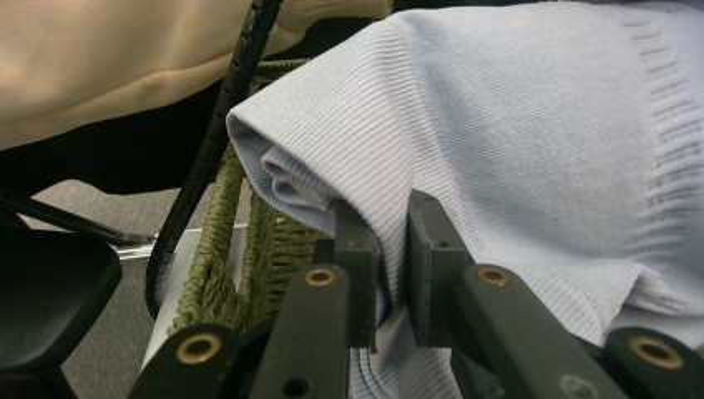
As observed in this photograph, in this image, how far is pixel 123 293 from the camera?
1.059 m

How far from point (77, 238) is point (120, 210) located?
1211 millimetres

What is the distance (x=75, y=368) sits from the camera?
94.2cm

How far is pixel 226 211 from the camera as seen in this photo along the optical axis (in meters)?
0.167

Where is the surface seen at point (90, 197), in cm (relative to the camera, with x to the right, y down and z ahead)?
(-97.0, -0.6, 133.3)

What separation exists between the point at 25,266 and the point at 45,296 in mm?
30

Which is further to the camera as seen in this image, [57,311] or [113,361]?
[113,361]

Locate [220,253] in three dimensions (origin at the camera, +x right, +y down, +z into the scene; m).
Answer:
(-0.055, 0.023, 0.152)

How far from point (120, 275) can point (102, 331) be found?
96.9 centimetres

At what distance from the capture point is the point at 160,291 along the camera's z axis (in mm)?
265

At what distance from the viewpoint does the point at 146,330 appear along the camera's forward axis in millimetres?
986

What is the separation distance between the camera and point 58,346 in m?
0.197

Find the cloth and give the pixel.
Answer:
(497, 132)

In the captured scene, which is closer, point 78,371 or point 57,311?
point 57,311

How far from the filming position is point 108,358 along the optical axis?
0.948 meters

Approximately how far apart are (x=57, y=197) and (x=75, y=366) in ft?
2.321

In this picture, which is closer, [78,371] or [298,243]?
[298,243]

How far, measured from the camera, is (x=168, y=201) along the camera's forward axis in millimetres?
1298
